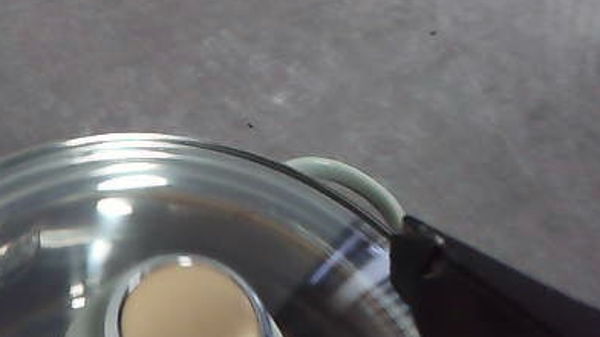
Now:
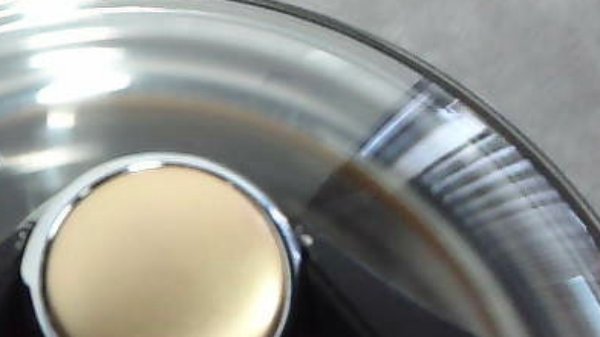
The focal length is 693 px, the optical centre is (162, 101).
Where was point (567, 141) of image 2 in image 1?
[495, 234]
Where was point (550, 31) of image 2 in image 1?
[481, 141]
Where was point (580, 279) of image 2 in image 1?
hidden
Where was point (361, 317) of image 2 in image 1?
on the gripper
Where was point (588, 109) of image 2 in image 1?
[513, 208]
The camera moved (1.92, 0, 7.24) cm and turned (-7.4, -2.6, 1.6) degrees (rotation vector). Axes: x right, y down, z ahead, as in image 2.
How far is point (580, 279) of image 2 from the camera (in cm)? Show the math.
In image 1: hidden, so can't triangulate
Estimated depth ~ 14.9 cm
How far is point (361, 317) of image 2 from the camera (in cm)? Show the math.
In image 1: it moves with the camera, so can't triangulate
Estimated depth ~ 9.2 cm
